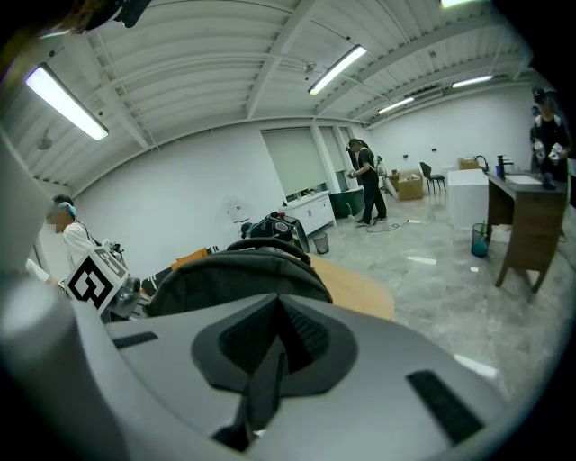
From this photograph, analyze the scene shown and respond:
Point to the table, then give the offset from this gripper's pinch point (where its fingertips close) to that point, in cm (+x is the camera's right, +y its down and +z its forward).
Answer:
[360, 284], offset (41.8, 23.3, 53.3)

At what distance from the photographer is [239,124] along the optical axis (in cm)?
218.8

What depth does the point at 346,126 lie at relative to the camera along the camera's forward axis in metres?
3.53

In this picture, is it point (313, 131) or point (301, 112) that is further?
point (313, 131)

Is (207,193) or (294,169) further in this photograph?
(294,169)

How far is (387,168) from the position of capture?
4.16m

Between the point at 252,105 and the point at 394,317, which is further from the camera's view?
the point at 252,105

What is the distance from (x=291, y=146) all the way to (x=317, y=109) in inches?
49.63

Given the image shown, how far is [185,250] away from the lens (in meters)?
1.93

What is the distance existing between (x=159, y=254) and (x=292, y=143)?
339.3 cm

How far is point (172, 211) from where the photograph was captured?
181.4cm

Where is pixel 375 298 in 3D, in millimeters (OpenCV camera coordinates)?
(425, 313, 517)

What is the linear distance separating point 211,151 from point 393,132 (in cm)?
567.9

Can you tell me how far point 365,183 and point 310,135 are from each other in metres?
2.05

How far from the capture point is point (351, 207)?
8.747ft

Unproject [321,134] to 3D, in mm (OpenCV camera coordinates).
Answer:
(1055, -2629, 3204)

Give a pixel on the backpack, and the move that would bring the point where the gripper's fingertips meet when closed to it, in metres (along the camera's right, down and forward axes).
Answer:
[235,270], offset (-0.063, 0.006, 0.082)

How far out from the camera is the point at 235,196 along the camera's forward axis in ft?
7.31

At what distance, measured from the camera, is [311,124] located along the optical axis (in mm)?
2942
